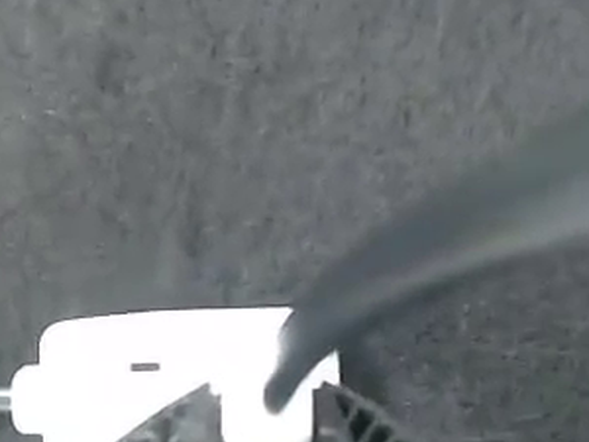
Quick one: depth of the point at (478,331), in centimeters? That's 15.3 cm.
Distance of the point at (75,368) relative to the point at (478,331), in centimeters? My estimate is 6.8 cm.
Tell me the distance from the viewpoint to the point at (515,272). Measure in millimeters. The depth is 153 mm.
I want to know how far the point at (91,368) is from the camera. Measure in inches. It's about 5.4 in away.
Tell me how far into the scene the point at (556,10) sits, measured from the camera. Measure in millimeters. About 155 mm.
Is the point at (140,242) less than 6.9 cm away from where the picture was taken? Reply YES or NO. NO.
